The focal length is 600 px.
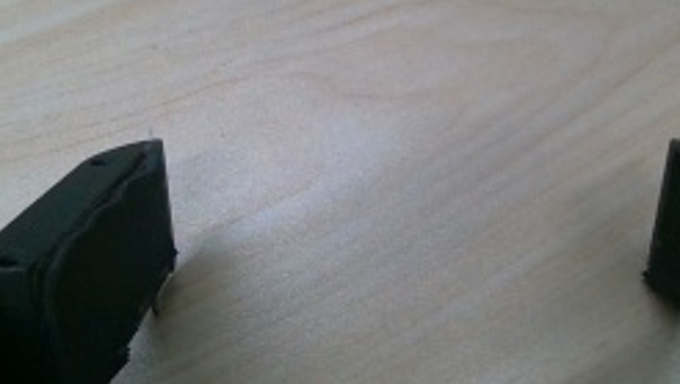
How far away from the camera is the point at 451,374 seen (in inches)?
3.82

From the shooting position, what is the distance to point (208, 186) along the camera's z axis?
113 mm

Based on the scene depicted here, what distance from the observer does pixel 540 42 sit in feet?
0.398

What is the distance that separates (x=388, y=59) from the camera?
12.2 cm

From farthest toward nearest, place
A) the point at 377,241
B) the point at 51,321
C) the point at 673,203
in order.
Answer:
the point at 377,241, the point at 673,203, the point at 51,321

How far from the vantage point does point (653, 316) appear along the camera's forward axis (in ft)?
0.322

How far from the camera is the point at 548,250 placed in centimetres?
10.4

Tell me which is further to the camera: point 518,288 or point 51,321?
point 518,288

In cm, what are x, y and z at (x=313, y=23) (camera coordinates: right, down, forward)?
(-0.6, -3.6, 12.7)

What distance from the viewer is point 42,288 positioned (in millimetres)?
62

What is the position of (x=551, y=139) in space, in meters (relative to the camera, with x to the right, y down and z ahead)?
(0.040, -0.010, 0.112)

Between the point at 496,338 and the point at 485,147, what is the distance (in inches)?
1.38

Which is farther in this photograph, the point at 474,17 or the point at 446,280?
the point at 474,17

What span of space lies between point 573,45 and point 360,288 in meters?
0.067

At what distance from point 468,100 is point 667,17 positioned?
4.8 centimetres

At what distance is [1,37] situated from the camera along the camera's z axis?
0.428 ft

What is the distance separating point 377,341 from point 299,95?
0.050 metres

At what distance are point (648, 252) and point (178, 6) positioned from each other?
0.107 m

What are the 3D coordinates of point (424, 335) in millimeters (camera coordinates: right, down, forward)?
(14, 23, 100)

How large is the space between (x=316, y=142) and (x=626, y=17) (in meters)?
0.071

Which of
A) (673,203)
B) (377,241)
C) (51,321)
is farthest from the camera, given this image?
(377,241)

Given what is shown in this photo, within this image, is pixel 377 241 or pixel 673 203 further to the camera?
pixel 377 241

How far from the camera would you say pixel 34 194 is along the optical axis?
0.114 metres
